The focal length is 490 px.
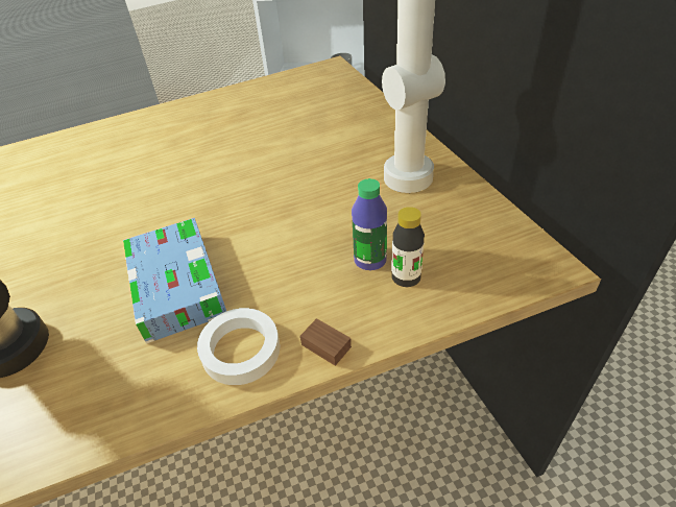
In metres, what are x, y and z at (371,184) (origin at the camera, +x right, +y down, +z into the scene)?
(0.045, -0.096, 0.685)

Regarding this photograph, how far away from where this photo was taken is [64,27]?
6.305ft

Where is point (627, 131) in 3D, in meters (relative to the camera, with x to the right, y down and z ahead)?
(0.390, -0.165, 0.706)

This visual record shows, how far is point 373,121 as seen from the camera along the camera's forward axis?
1.090m

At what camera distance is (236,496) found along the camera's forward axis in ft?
4.081

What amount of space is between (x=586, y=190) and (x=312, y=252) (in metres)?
0.439

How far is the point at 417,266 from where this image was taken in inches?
28.10

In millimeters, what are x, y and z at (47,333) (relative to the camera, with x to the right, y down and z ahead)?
(-435, 119, 697)

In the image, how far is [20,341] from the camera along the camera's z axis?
654 millimetres

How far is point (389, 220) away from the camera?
0.848 m

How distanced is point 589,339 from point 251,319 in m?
0.613

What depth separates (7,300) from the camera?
61.0 centimetres

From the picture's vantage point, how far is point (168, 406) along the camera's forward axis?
2.010 ft

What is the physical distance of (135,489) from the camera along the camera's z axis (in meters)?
1.261
